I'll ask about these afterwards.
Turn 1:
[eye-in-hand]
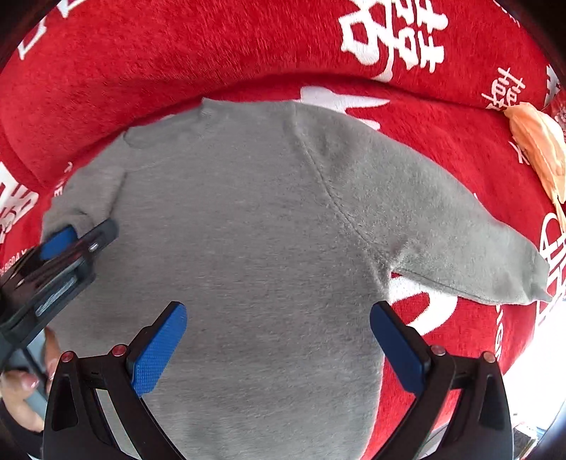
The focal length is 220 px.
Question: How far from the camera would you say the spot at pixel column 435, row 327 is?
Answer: 15.4 centimetres or so.

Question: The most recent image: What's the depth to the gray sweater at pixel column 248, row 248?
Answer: 17.8 centimetres.

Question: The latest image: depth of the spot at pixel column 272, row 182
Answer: Maybe 19.2 centimetres.

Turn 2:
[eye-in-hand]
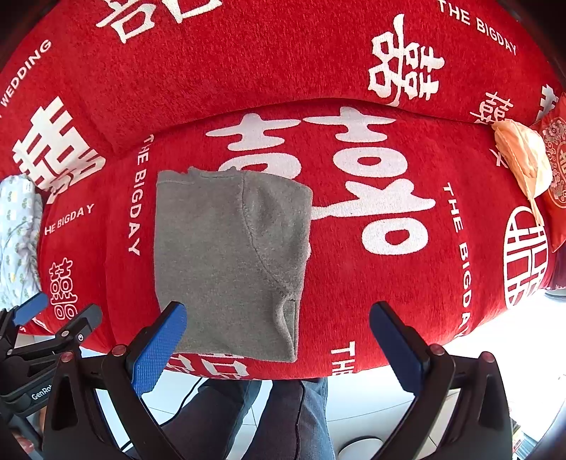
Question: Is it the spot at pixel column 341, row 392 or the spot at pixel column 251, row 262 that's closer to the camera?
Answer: I'd say the spot at pixel column 251, row 262.

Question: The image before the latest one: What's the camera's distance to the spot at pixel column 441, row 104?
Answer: 22.4 centimetres from the camera.

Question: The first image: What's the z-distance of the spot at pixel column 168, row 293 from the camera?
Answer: Close to 17.2 centimetres.

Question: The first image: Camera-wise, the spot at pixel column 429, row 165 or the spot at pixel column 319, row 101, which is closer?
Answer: Looks like the spot at pixel column 429, row 165.

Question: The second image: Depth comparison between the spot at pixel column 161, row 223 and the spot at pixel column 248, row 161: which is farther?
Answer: Looks like the spot at pixel column 248, row 161.

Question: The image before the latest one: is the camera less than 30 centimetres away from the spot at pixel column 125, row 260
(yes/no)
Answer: yes

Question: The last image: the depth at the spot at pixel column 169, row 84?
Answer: 26.2 centimetres.

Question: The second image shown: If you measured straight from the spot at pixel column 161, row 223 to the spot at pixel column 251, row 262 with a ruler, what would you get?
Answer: ~15.4 centimetres

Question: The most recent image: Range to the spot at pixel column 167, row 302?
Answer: The camera is 27.8 centimetres from the spot at pixel column 167, row 302.

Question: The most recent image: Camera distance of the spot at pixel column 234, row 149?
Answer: The depth is 36.4 centimetres.

